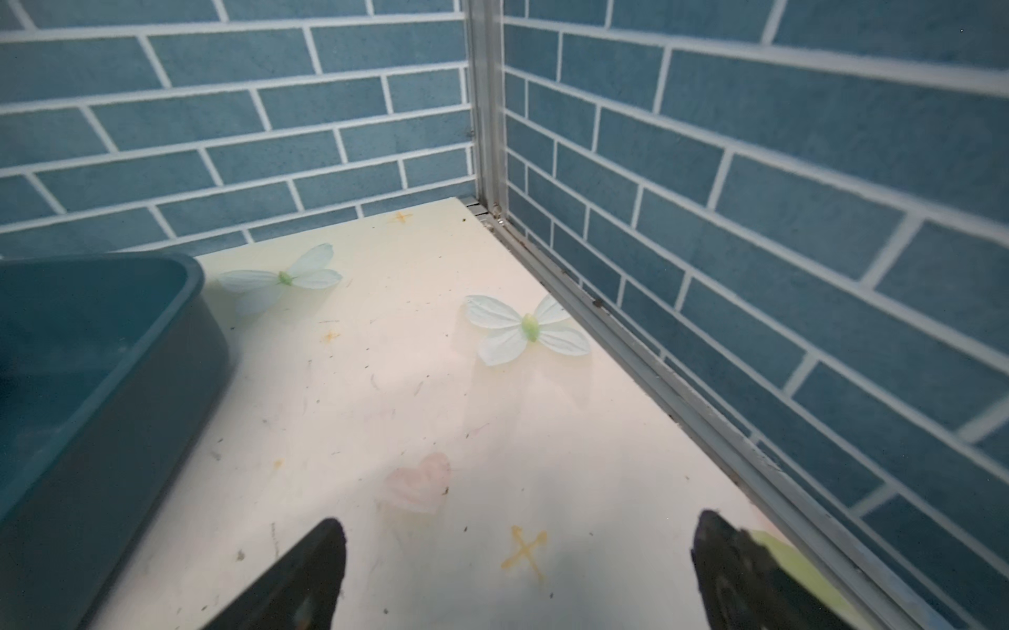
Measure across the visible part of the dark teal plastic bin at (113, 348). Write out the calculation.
True size: about 17.8 cm
Edges: (114, 254), (114, 570)
Apparent size = 570 - 254 = 316 px
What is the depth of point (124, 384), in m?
0.16
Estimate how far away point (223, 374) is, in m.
0.24
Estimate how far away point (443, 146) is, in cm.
46.6
